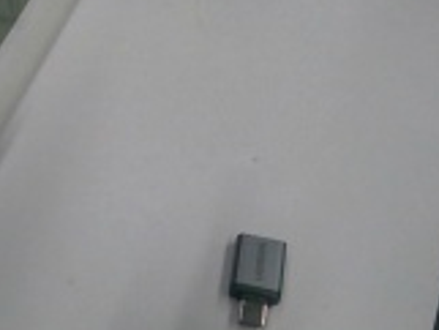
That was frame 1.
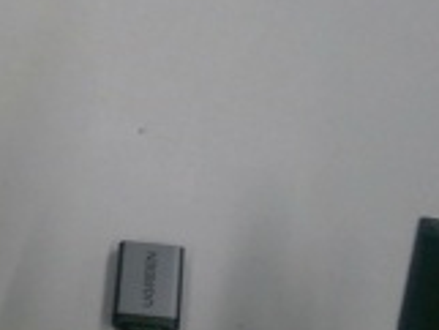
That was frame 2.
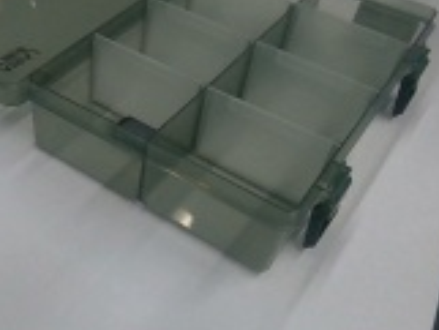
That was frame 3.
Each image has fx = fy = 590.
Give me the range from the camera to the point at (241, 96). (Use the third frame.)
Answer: Judging by eye, the point at (241, 96) is 32.9 centimetres from the camera.
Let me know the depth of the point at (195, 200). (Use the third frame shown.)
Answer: The camera sees the point at (195, 200) at a depth of 25.0 centimetres.
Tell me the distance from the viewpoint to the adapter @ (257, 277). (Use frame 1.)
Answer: Judging by eye, the adapter @ (257, 277) is 17.4 centimetres from the camera.
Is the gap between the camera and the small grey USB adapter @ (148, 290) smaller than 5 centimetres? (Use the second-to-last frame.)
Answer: nope
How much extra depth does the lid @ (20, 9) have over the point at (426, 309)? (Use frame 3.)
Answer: The lid @ (20, 9) is farther from the camera than the point at (426, 309) by 8.7 centimetres.
